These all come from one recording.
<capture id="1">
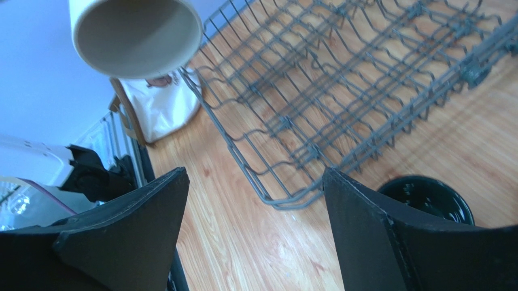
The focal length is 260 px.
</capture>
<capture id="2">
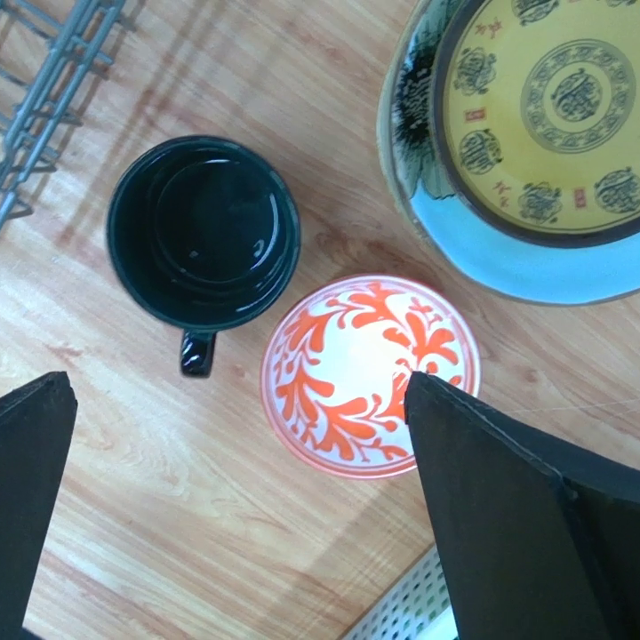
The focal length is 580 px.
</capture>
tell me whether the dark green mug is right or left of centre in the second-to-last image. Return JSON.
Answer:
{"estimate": "right"}
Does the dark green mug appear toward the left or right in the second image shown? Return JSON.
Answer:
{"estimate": "left"}
